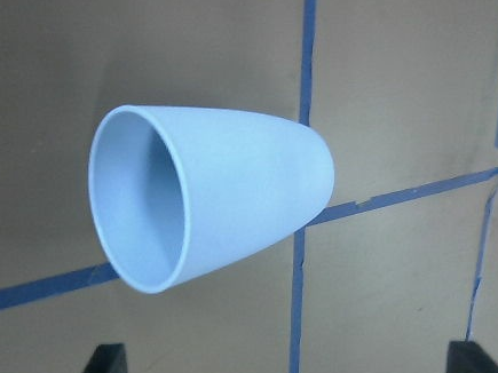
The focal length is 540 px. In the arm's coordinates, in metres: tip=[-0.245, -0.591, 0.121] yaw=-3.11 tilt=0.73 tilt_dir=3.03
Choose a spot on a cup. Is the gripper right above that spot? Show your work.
Cup: pixel (196, 188)
Spot straight below the gripper: (102, 250)
Gap right in the image ≈ 0.016 m
Gap up in the image ≈ 0.037 m
Image right, in the arm's axes = (cos(yaw), sin(yaw)) = (cos(-3.11), sin(-3.11)) = (-1.000, -0.032)
Image up, in the arm's axes = (-sin(yaw), cos(yaw)) = (0.032, -1.000)
Move = gap right · image right + gap up · image up = 0.016 · (-1.000, -0.032) + 0.037 · (0.032, -1.000) = (-0.015, -0.038) m
New position = tip + move = (-0.245, -0.591) + (-0.015, -0.038) = (-0.260, -0.629) m
Length of the move = √((-0.015)² + (-0.038)²) = 0.041 m
Lined up (within 0.02 m)? 0.041 ≥ 0.02, so no
